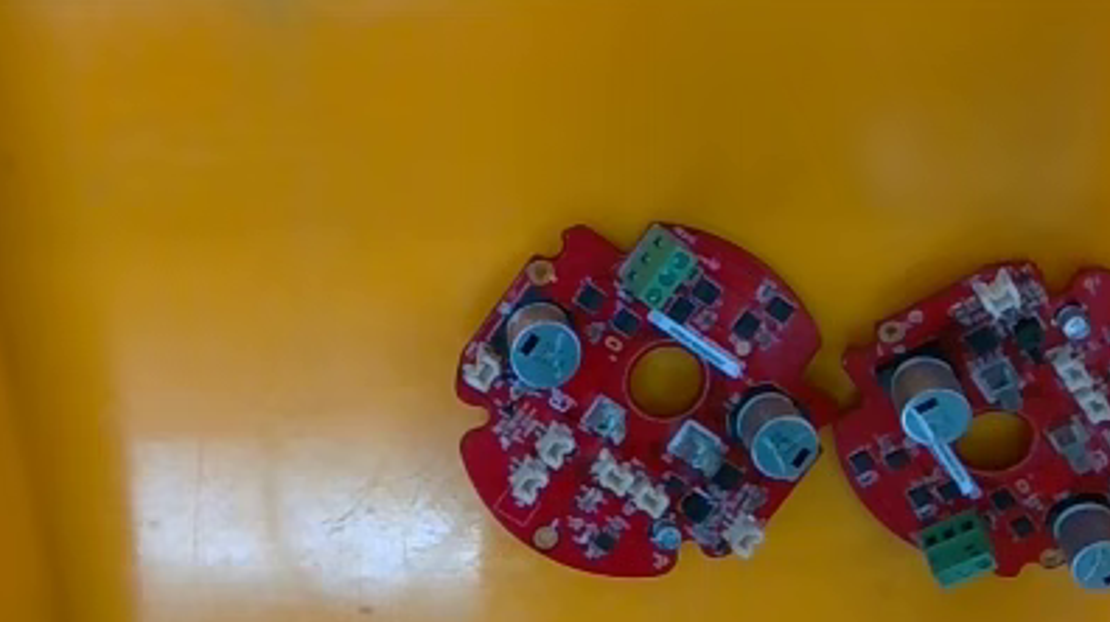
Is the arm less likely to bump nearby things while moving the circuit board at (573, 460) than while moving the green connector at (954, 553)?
no
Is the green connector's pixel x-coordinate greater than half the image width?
yes
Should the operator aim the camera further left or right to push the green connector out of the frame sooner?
left
